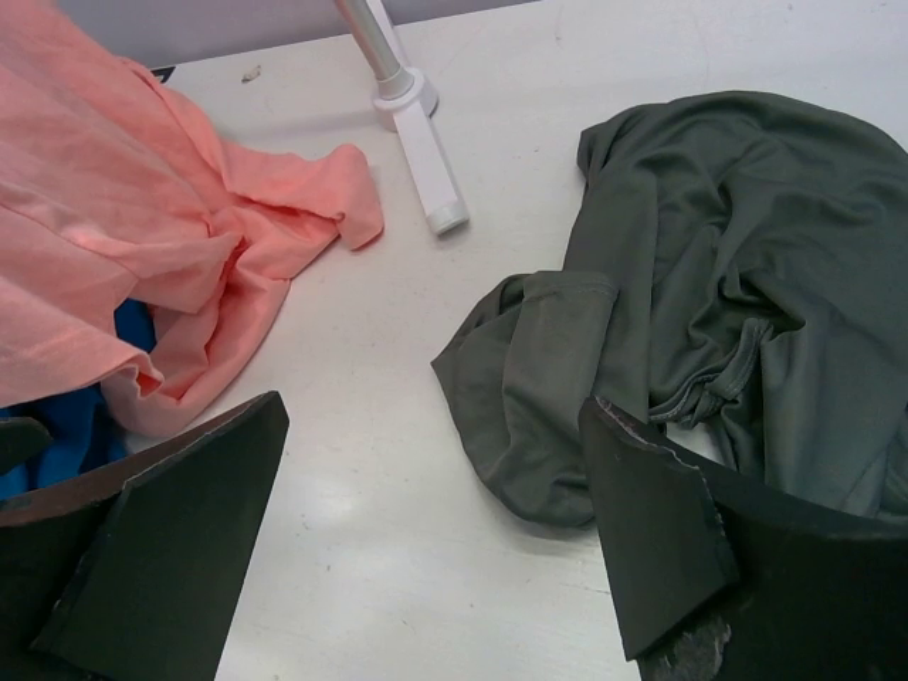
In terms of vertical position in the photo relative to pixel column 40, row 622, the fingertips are further up.
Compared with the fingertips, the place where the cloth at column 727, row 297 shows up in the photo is higher.
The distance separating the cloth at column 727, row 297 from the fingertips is 9.4 inches.
